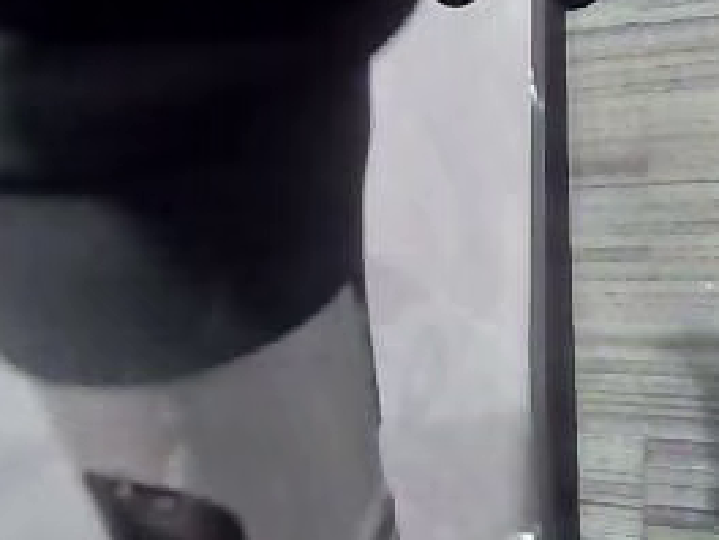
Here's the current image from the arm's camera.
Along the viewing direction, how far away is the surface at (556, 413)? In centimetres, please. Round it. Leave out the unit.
69
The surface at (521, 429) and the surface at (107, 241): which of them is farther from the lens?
surface at (521, 429)
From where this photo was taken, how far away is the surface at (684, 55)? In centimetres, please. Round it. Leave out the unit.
68
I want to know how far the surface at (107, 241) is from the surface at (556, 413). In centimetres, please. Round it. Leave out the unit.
67
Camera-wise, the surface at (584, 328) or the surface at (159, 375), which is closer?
surface at (159, 375)
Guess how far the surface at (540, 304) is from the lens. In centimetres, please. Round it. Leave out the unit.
68
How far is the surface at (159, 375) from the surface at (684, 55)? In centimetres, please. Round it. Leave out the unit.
71
